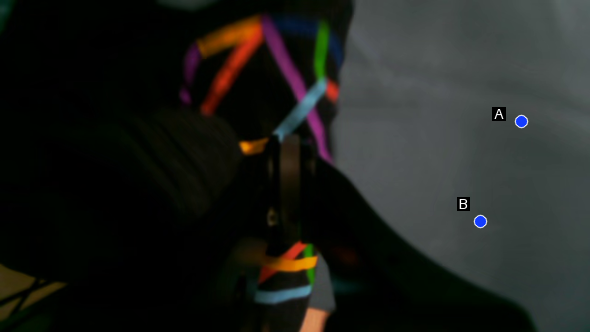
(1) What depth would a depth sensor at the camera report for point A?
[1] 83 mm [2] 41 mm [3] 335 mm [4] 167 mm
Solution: 4
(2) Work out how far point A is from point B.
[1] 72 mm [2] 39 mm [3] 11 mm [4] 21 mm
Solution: 1
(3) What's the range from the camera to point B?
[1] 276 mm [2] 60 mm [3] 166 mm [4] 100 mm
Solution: 3
